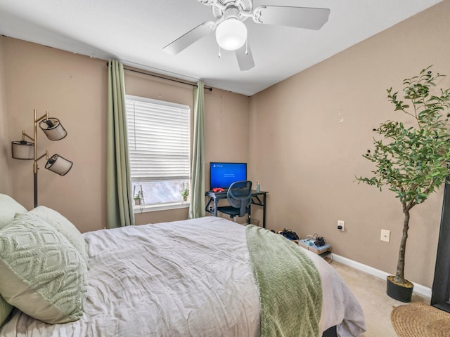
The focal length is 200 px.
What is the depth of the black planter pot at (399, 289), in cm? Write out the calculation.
Edge pixels: (386, 289), (413, 289)
Actual size ~ 24.0 cm
Apparent size = 413 - 386 = 27 px
Depth = focal length * actual size / apparent size = 200 * 24.0 / 27 = 177.8 cm
